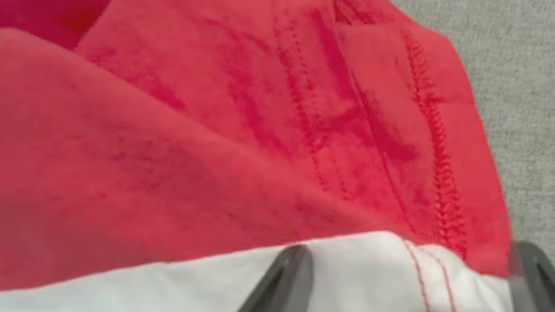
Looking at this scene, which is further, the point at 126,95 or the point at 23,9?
the point at 23,9

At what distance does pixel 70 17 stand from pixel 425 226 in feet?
0.457

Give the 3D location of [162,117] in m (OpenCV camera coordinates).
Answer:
(-0.026, -0.009, 0.127)

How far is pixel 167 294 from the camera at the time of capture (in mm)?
120

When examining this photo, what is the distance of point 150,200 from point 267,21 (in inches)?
2.38

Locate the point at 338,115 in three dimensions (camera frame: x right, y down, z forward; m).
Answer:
(0.017, -0.011, 0.137)

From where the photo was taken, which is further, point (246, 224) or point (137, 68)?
point (137, 68)

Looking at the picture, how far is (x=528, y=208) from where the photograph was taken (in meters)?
0.112

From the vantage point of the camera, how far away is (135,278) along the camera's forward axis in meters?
0.124

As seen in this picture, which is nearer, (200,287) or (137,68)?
(200,287)

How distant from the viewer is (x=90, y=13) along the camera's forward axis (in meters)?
0.186

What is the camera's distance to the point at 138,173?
0.126 metres

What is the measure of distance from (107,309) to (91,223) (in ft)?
0.070

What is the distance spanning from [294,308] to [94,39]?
0.108 metres

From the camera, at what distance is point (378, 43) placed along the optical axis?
0.468 feet

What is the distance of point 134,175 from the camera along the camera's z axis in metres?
0.127

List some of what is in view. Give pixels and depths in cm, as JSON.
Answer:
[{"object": "garment", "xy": [105, 142], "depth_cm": 13.0}]

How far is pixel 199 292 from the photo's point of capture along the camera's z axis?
0.117m
